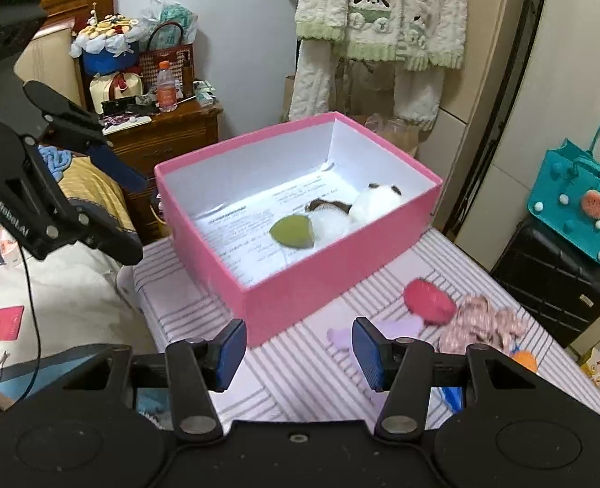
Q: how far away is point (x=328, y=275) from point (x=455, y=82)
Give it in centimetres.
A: That's roughly 110 centimetres.
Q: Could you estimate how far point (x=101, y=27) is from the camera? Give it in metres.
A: 0.81 metres or so.
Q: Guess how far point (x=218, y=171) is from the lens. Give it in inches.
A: It's 17 inches away.
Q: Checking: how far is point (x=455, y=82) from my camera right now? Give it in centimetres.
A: Approximately 107 centimetres.
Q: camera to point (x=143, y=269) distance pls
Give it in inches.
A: Close to 16 inches.
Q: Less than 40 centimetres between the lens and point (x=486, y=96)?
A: No
